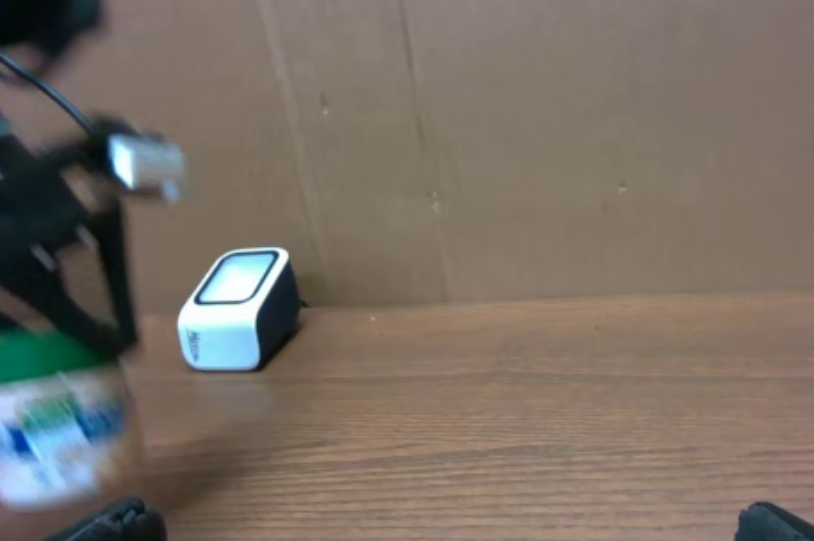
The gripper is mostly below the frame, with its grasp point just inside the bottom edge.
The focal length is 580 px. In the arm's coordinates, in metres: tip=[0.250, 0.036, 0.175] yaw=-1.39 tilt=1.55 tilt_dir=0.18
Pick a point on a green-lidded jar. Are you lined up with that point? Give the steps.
Green-lidded jar: at (59, 433)
Spot straight below the gripper: below the image
Error right in the image ≈ -0.200 m
Error up in the image ≈ 0.147 m
Image right, in the arm's axes = (cos(yaw), sin(yaw)) = (cos(-1.39), sin(-1.39)) = (0.180, -0.984)
Image up, in the arm's axes = (-sin(yaw), cos(yaw)) = (0.984, 0.180)
Move = error right × image right + error up × image up = -0.200 × (0.180, -0.984) + 0.147 × (0.984, 0.180) = (0.109, 0.223) m
Target = tip + move = (0.250, 0.036) + (0.109, 0.223) = (0.359, 0.259) m
Distance to move = √(0.109² + 0.223²) = 0.248 m
Lined up (within 0.02 m)? 0.248 ≥ 0.02, so no
